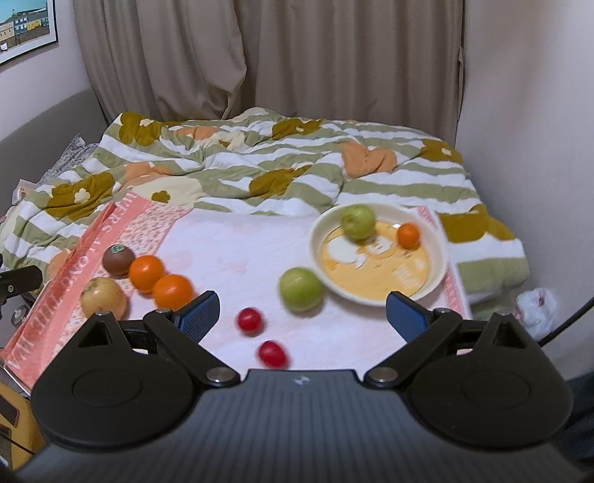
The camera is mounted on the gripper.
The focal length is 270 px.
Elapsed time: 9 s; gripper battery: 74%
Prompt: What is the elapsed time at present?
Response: The elapsed time is 9 s.

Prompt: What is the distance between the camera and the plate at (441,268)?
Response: about 33.6 cm

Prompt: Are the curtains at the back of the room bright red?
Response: No, the curtains are a greyish-brown colour.

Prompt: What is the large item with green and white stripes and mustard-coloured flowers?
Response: A bed cover.

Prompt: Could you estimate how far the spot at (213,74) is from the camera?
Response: about 120.3 cm

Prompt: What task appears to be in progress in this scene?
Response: The gripper appears to be sorting or placing fruit onto a plate.

